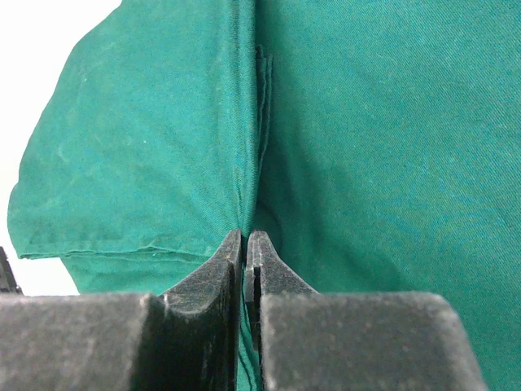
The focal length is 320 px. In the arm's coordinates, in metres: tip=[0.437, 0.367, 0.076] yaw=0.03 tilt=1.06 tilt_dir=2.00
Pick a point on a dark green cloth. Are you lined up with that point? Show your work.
Dark green cloth: pixel (383, 105)
Spot straight below the gripper: (295, 231)
Gap right in the picture ~ 0.051 m
Gap up in the picture ~ 0.066 m
Picture right, in the arm's axes = (cos(yaw), sin(yaw)) = (cos(0.03), sin(0.03)) = (1.000, 0.030)
Picture up, in the arm's axes = (-sin(yaw), cos(yaw)) = (-0.030, 1.000)
Move = gap right * picture right + gap up * picture up = 0.051 * (1.000, 0.030) + 0.066 * (-0.030, 1.000) = (0.049, 0.068) m
Goal = tip + move = (0.437, 0.367) + (0.049, 0.068) = (0.486, 0.435) m
Distance to move = sqrt(0.049**2 + 0.068**2) = 0.084 m
Lined up (within 0.02 m)? 0.084 >= 0.02, so no
